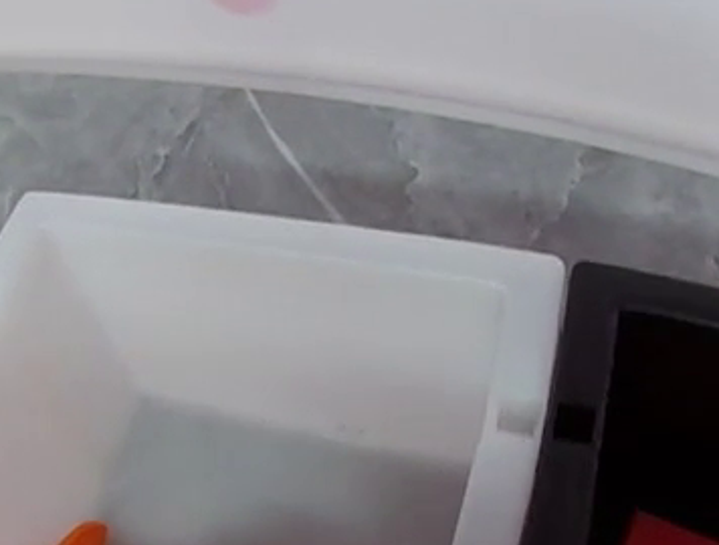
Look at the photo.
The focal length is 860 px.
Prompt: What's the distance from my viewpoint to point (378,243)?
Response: 16.4cm.

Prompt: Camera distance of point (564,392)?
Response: 13.9cm.

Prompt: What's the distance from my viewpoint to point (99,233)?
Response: 17.3cm.

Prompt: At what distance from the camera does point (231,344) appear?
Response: 19.7cm.

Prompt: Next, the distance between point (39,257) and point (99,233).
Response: 1.5cm.

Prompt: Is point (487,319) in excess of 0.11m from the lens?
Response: Yes.

